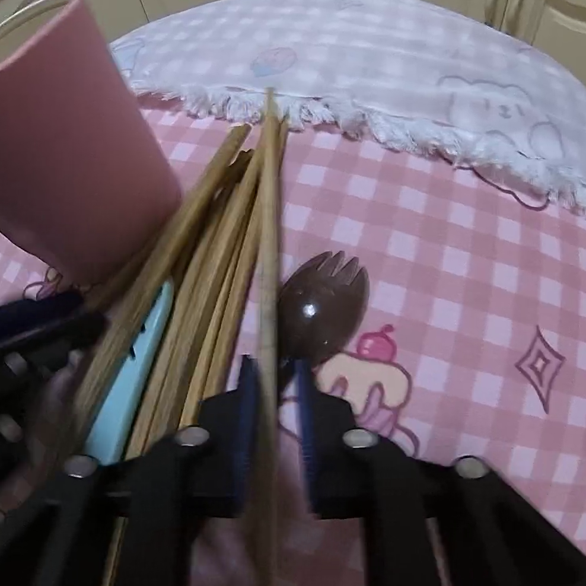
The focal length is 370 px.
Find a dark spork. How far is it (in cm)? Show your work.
Position in the image: (324, 309)
Opposite edges: (277, 322), (361, 322)
Apparent span = 361 - 277 = 84 px
Physical span ≈ 3.2 cm
Depth = focal length * physical span / apparent span = 370 * 3.2 / 84 = 14.1 cm
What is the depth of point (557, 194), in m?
0.14
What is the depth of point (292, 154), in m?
0.17
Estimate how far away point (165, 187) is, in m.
0.16
